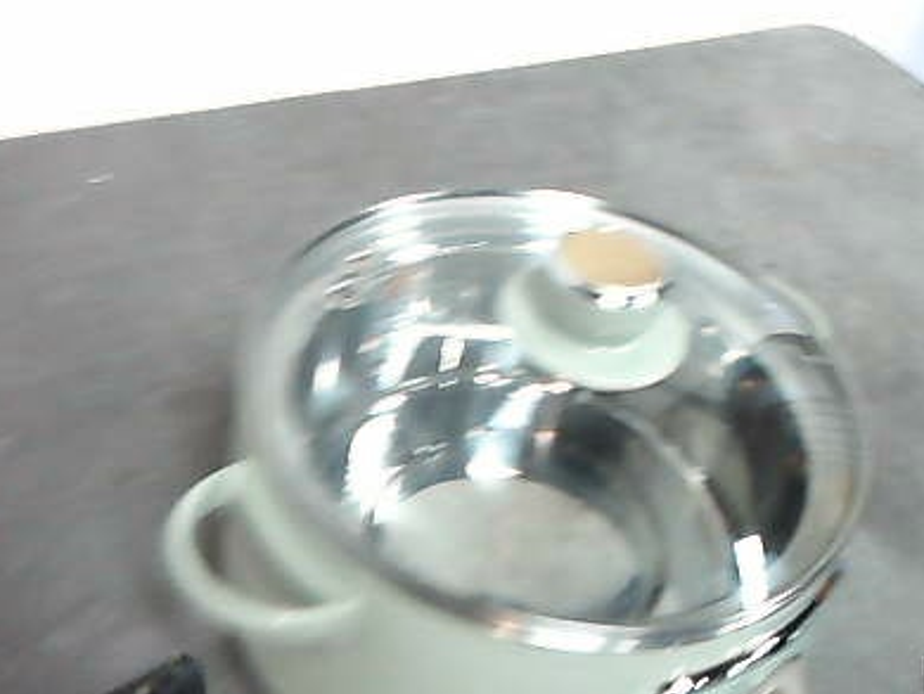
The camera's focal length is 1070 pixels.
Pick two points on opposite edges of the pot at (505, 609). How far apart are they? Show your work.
Real span: about 21.8 cm
Edge pixels: (235, 391), (810, 626)
Apparent span = sqrt((810 - 235)^2 + (626 - 391)^2) = 621 px
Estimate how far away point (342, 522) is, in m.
0.347
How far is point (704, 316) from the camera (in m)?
0.487
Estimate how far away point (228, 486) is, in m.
0.370
